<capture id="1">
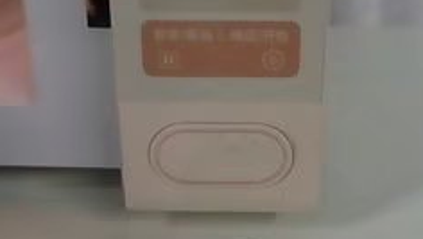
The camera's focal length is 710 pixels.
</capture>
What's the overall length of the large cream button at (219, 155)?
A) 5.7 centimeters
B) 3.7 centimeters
A
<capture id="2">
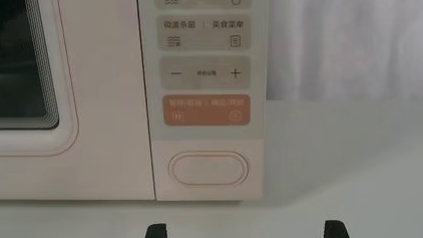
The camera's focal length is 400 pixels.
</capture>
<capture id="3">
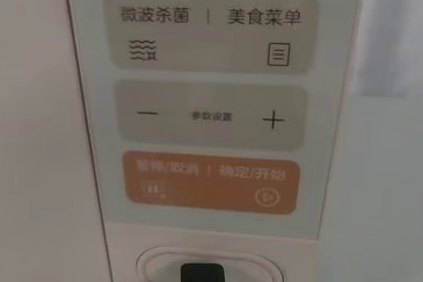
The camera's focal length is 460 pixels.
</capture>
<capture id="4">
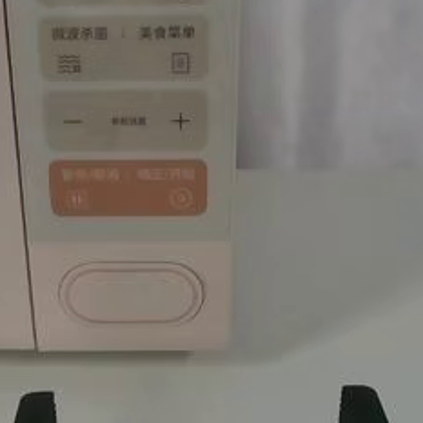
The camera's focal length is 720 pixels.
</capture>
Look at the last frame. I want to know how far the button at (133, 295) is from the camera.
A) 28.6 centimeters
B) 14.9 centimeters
A
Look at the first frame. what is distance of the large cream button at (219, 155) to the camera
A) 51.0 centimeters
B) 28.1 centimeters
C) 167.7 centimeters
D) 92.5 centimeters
B
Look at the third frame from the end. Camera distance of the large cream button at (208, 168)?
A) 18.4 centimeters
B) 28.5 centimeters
B
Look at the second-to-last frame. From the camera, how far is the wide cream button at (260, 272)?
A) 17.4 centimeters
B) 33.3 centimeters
A
